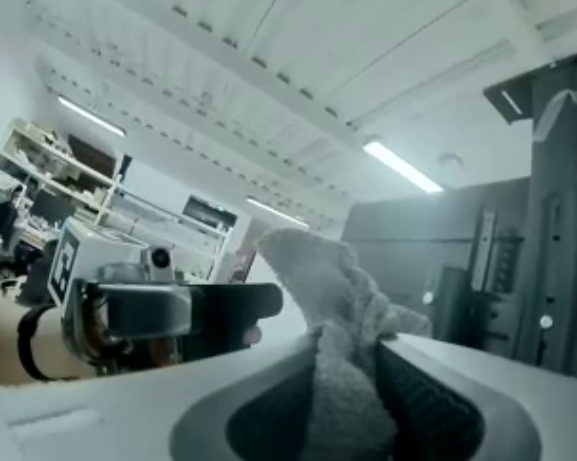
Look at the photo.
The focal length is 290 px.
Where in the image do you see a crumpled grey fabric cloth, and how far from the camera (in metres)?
(x=329, y=295), 0.11 metres
